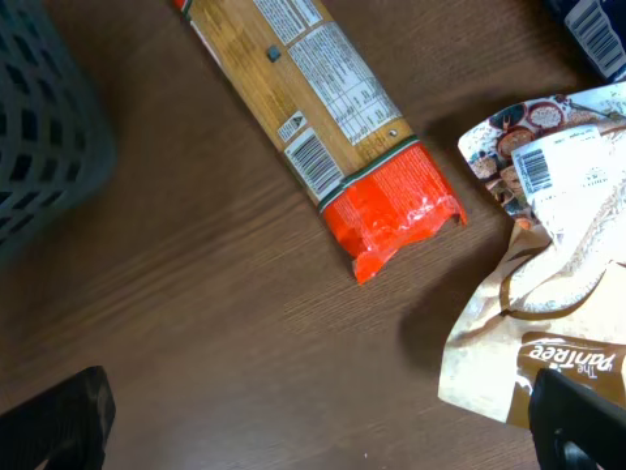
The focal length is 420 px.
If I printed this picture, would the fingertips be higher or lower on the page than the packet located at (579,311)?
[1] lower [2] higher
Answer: [1]
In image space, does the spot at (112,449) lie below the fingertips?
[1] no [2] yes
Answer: [2]
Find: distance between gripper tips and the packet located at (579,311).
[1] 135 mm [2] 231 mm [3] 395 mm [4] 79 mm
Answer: [2]
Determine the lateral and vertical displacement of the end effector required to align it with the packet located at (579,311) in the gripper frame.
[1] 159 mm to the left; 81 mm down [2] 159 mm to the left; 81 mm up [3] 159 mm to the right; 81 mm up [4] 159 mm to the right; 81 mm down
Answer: [4]
